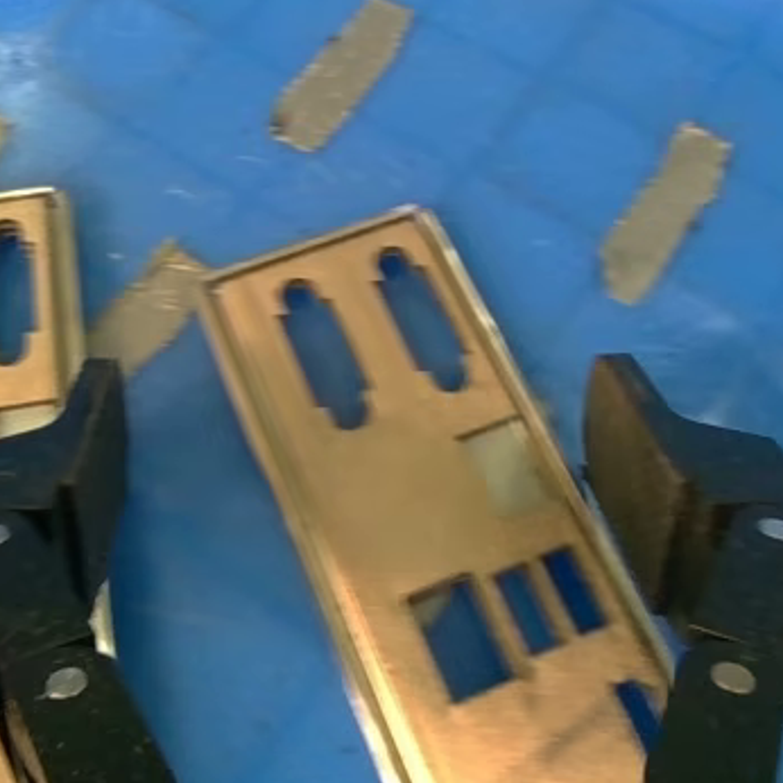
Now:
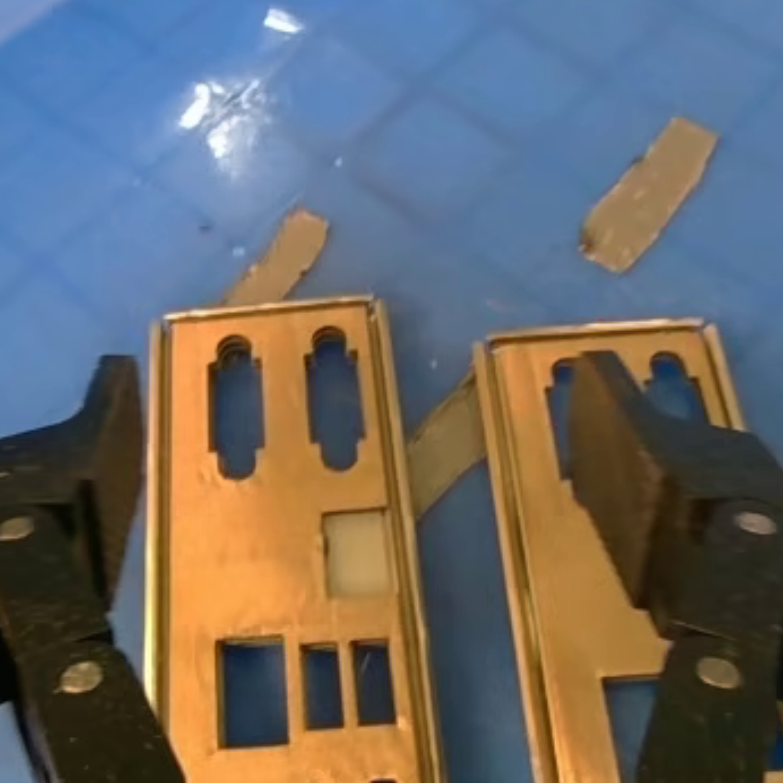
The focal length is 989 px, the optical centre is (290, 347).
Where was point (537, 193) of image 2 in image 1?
[230, 79]
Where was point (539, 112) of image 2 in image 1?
out of view
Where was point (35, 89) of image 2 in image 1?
out of view
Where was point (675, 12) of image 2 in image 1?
out of view
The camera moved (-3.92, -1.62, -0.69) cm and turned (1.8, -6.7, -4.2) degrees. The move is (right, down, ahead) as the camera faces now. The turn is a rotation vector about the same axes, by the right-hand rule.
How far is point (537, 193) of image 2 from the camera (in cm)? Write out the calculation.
Same point in image 1: (230, 79)
Lens distortion: small
Corrected for the turn = (230, 79) rotated by (-1.8, 6.7, 4.2) degrees = (364, 112)
Disparity in x = 364 − 537 = -173 px
Pixels from centre = 364 − 290 = 74 px
Depth = (focal length × move right − pixels from centre × move ahead) ÷ disparity = (989 × (-3.92) − 74 × (-0.69)) ÷ (-173) = (-3876.88 − (-51.06)) ÷ (-173) = -3825.82 ÷ (-173) = 22.1 cm
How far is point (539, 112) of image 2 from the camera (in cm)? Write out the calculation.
Same point in image 1: out of view, so can't triangulate
Depth ≈ 23.2 cm
